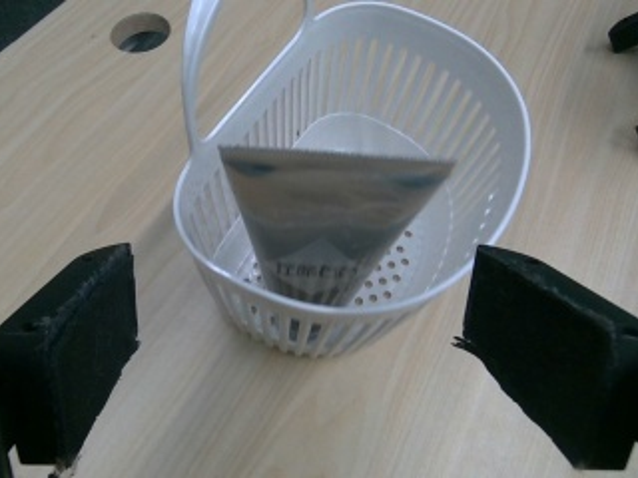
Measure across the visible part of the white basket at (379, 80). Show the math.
Actual size ~ 12.5 cm
Opposite edges: (186, 168), (520, 190)
Size in pixels = sqrt((520 - 186)**2 + (190 - 168)**2) = 335 px
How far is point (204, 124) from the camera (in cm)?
30.7
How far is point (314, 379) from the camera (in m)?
0.227
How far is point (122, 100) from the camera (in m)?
0.319
